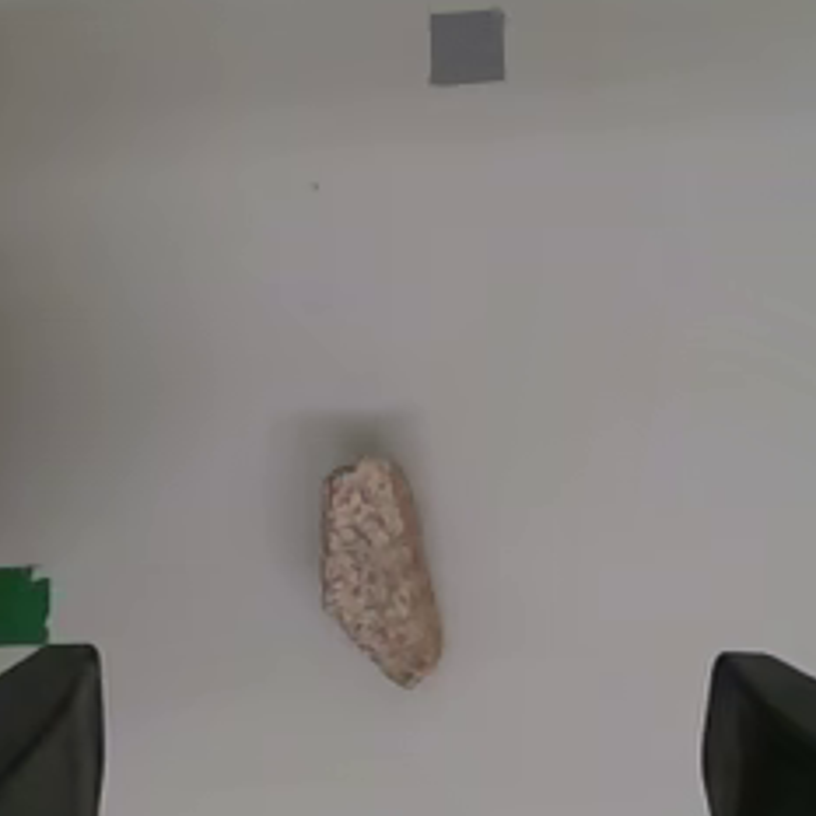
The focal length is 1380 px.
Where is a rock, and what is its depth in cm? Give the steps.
Position in the image: (383, 607)
Edges: (351, 466), (397, 682)
Apparent size = √((397 − 351)² + (682 − 466)²) = 221 px
Actual size ≈ 6.6 cm
Distance from the camera = focal length × actual size / apparent size = 1380 × 6.6 / 221 = 41.2 cm
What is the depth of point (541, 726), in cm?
42.2
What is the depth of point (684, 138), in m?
0.439
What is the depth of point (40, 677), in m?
0.098
